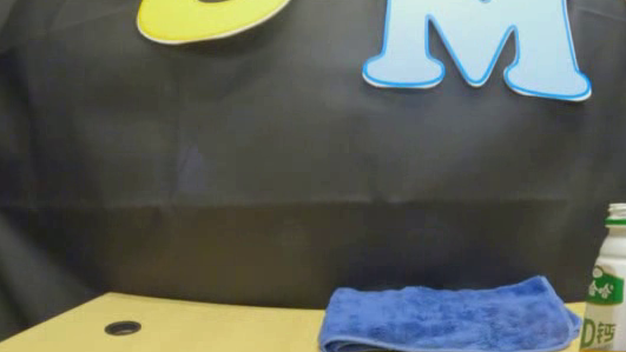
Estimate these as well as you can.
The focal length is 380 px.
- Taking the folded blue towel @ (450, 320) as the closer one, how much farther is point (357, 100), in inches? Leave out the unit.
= 5.7
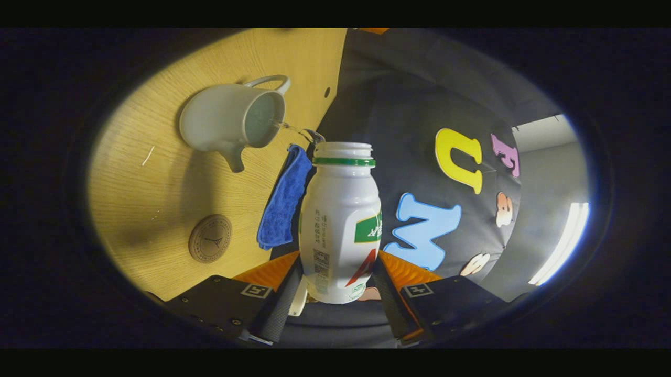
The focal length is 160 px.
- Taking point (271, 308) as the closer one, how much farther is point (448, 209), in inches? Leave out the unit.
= 15.9
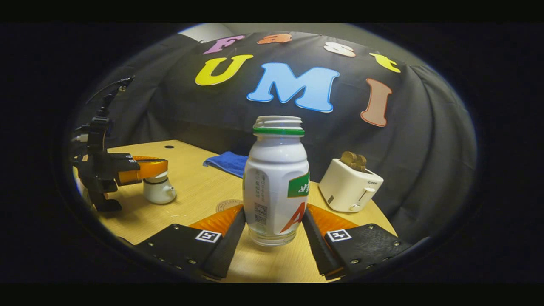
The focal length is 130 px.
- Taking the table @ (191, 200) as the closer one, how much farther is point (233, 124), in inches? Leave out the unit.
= 11.5
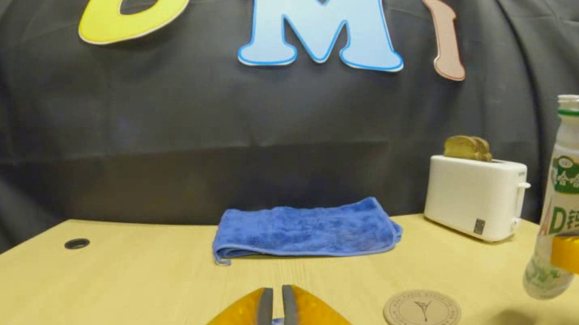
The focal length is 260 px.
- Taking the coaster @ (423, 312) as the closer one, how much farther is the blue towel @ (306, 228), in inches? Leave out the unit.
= 10.2
